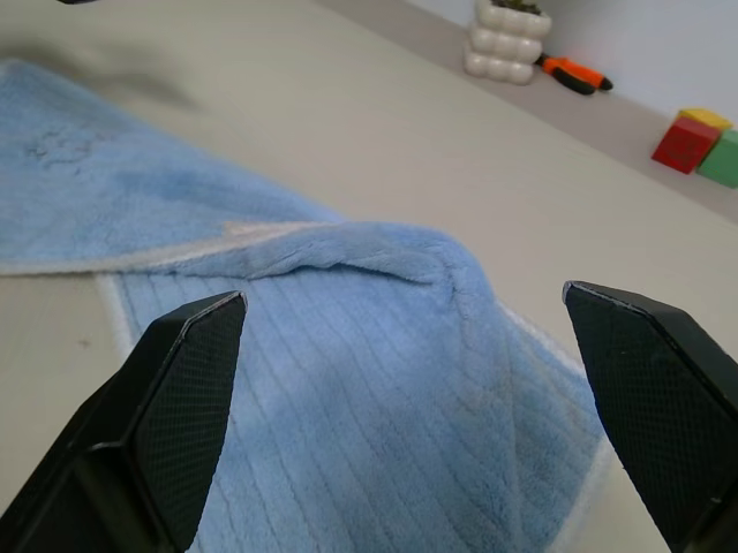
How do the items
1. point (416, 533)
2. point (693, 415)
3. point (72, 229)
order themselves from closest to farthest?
point (693, 415), point (416, 533), point (72, 229)

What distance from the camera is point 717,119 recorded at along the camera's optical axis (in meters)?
0.456

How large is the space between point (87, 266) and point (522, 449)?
0.750 ft

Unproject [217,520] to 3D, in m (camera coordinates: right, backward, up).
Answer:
(-0.052, -0.158, -0.086)

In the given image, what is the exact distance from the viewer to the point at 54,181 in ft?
0.925

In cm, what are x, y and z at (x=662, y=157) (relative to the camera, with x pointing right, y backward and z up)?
(30.1, -45.7, 12.0)

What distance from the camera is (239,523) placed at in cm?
15.8

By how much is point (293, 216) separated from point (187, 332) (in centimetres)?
21.0

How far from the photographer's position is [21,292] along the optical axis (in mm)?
221

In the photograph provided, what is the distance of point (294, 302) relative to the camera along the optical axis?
23.1cm

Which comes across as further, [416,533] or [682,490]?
[416,533]

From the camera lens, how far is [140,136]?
12.69 inches

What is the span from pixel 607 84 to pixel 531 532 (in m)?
0.602

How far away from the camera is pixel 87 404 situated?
6.1 cm

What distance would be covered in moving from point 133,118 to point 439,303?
0.272 m

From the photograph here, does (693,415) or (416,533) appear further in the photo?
(416,533)

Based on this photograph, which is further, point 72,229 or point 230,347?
point 72,229

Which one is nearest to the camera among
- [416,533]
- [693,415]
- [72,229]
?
[693,415]

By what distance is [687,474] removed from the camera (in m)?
0.064

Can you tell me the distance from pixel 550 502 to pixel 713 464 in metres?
0.130

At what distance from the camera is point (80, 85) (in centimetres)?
38.9

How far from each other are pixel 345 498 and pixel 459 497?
1.67 inches

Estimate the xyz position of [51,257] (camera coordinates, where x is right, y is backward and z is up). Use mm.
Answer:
(-166, -238, 10)
